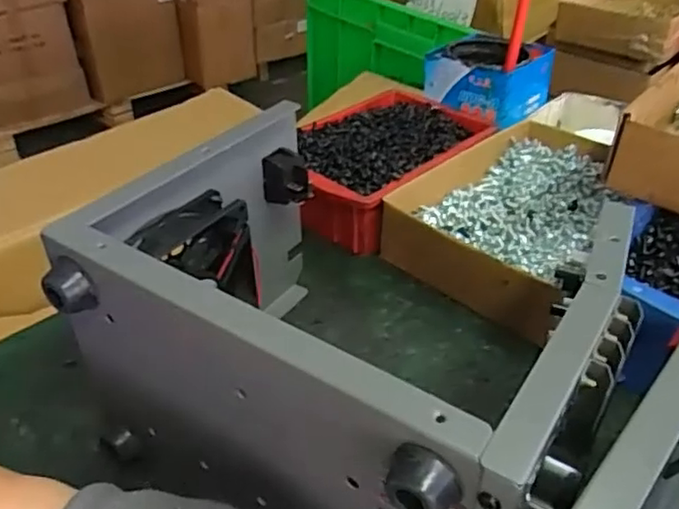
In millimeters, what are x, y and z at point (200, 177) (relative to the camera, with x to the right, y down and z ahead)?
(-77, -43, 361)

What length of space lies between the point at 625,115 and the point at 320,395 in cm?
31.7

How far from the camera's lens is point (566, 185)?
1.850ft

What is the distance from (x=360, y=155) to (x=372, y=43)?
1.967ft

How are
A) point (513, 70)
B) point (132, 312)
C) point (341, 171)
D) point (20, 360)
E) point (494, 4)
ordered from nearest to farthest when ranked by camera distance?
point (132, 312), point (20, 360), point (341, 171), point (513, 70), point (494, 4)

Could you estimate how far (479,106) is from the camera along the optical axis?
2.023ft

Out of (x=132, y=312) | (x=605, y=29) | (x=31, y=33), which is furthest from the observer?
(x=31, y=33)

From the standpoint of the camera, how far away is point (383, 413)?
0.676 ft

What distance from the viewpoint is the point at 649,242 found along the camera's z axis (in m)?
0.43

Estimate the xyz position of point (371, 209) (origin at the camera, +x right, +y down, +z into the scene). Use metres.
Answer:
(0.025, -0.035, 0.496)

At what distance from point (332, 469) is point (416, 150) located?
35.4cm

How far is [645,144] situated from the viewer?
42.5 cm

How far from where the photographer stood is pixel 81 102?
7.865ft

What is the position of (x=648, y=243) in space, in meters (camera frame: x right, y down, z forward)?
(0.214, -0.007, 0.431)

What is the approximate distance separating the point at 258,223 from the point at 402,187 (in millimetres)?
132

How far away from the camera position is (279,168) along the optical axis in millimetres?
408

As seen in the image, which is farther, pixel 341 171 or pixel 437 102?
pixel 437 102

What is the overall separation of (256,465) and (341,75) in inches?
39.51

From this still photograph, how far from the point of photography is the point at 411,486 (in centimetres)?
19.6

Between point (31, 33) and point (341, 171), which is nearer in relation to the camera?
point (341, 171)

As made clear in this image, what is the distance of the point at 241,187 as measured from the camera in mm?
396

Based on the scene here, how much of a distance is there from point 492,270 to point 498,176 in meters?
0.17

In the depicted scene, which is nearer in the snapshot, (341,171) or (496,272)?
(496,272)
